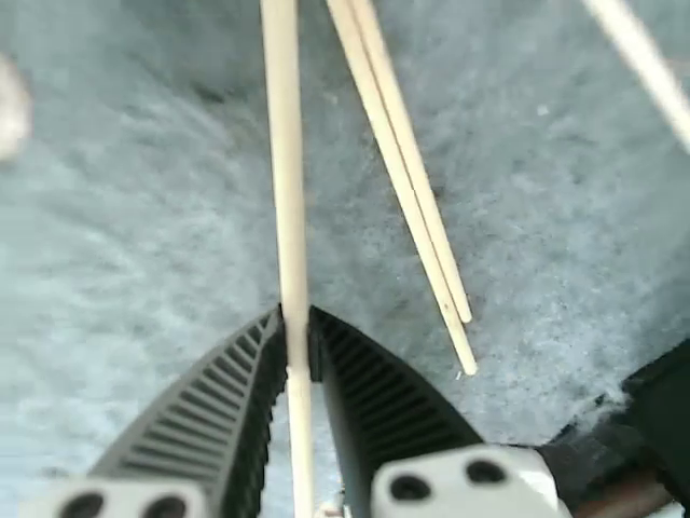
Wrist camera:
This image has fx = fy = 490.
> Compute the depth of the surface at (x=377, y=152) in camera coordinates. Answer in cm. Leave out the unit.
14.9
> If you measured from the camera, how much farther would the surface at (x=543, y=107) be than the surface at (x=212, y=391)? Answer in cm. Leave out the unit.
4.6
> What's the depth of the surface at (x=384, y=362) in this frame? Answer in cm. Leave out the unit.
10.4
